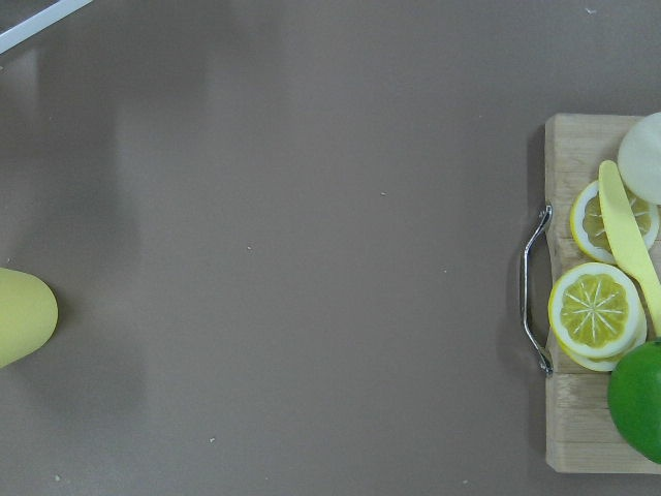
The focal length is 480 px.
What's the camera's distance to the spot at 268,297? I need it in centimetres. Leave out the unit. 34
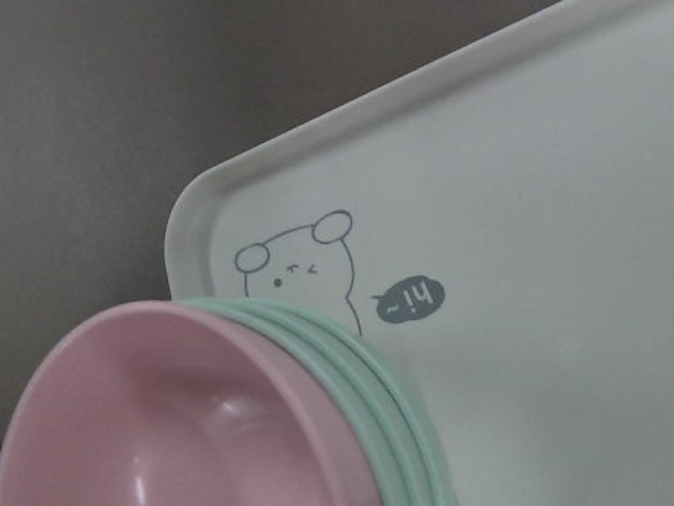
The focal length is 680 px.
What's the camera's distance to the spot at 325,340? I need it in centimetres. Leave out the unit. 23
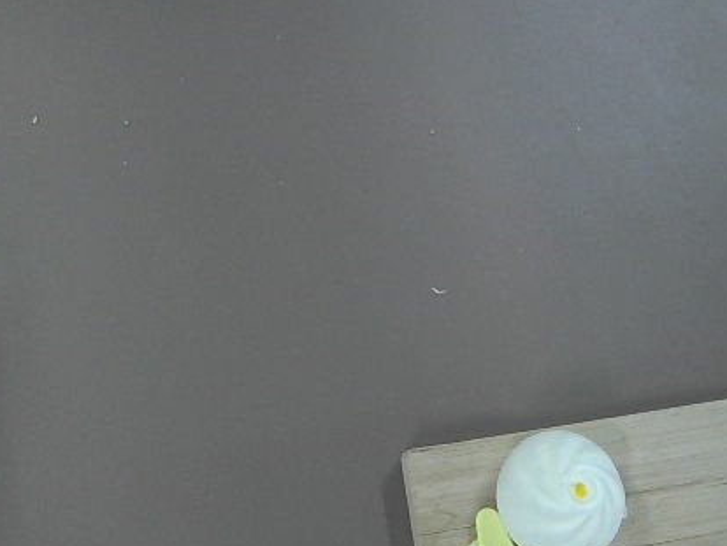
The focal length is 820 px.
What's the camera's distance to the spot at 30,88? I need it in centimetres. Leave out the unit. 45
